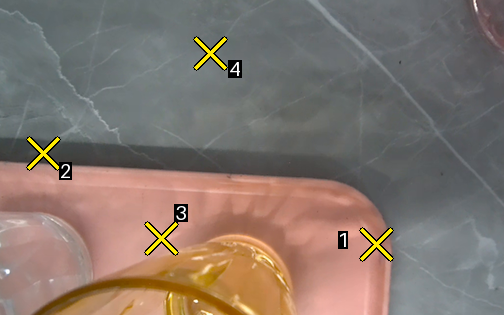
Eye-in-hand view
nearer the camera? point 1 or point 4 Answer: Point 1, I think.
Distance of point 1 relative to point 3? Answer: They're about 11.2 cm apart.
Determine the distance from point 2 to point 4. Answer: Looks like 10.1 cm.
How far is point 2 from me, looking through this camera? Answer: It's roughly 19.4 cm from the lens.
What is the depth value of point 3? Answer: 17.9 cm, roughly.
